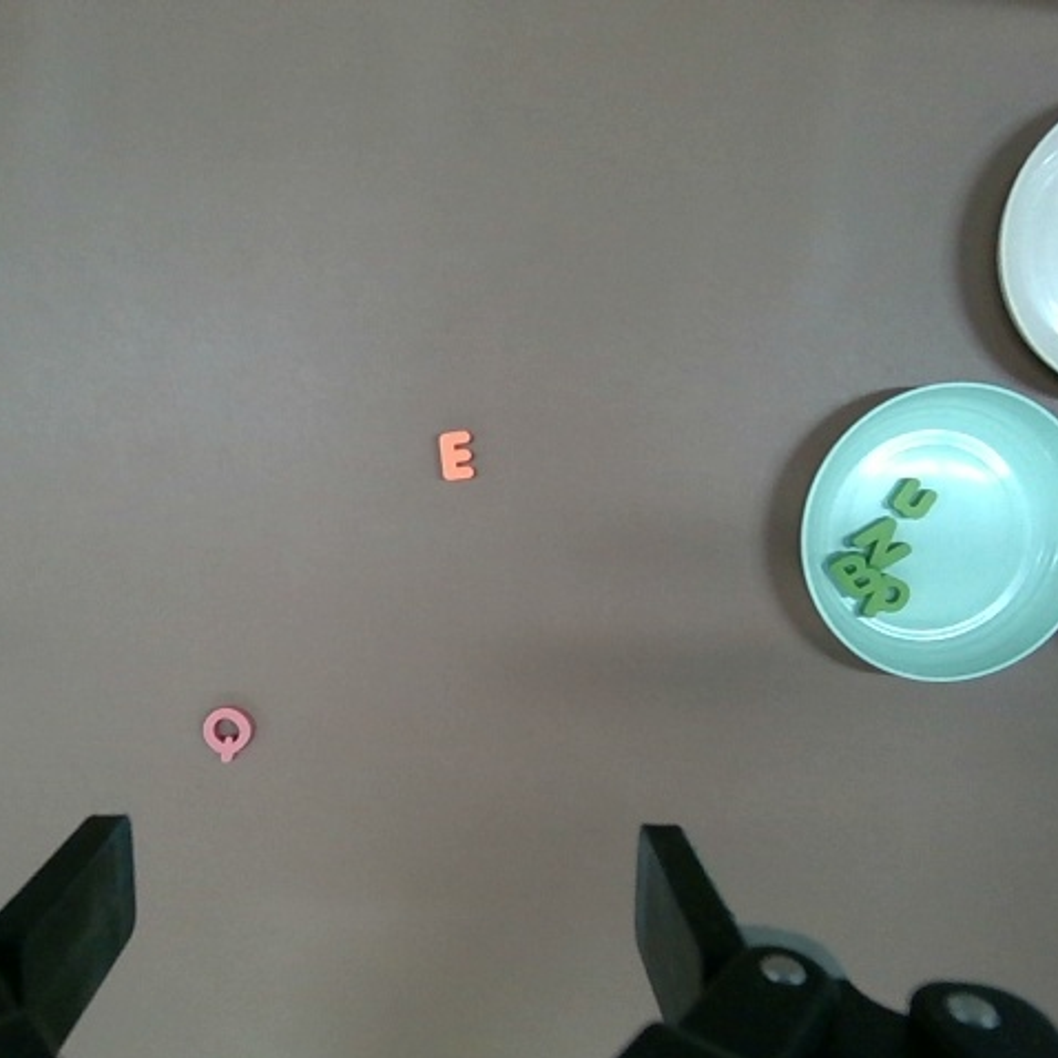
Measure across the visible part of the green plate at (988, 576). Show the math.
Real size ~ 19.8 cm
Edge pixels: (950, 384), (950, 680)
Size in pixels = 680 - 384 = 296 px
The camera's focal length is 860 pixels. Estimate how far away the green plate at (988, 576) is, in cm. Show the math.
Distance from the camera = focal length * real size / size in pixels = 860 * 19.8 / 296 = 57.5 cm
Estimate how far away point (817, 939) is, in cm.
61.9
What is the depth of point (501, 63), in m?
0.551
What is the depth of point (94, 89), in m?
0.552
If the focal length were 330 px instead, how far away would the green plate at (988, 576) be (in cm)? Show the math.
Distance from the camera = focal length * real size / size in pixels = 330 * 19.8 / 296 = 22.1 cm
